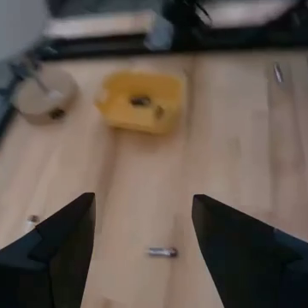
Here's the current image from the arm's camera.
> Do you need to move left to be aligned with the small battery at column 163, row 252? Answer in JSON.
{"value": false}
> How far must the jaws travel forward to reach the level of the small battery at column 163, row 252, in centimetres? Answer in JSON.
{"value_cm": 22.7}
